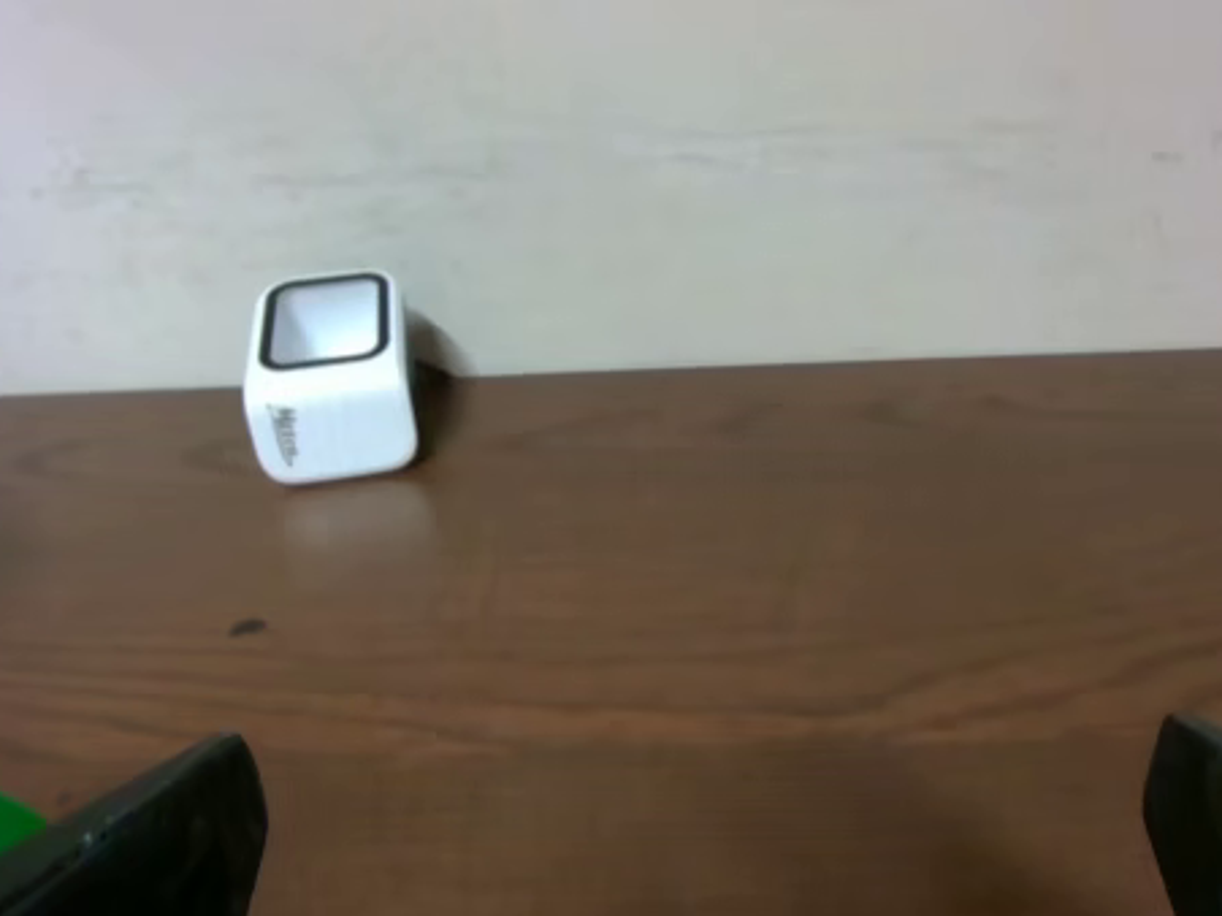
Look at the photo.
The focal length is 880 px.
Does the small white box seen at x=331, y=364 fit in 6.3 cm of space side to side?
no
